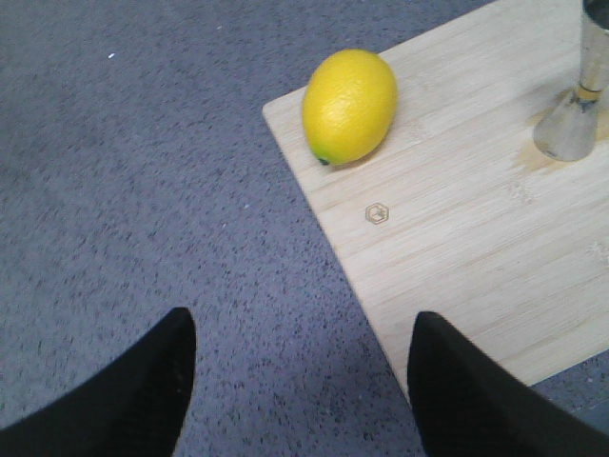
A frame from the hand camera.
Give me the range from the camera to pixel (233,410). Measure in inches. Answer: It's about 12.1 inches away.
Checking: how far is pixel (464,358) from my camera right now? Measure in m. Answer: The camera is 0.090 metres from pixel (464,358).
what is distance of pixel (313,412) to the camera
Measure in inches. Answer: 11.8 inches, roughly.
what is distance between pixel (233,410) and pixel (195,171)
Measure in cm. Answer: Best guess: 19.4 centimetres.
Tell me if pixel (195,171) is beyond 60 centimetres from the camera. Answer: No
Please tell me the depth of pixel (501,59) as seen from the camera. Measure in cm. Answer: Pixel (501,59) sits about 38.8 centimetres away.
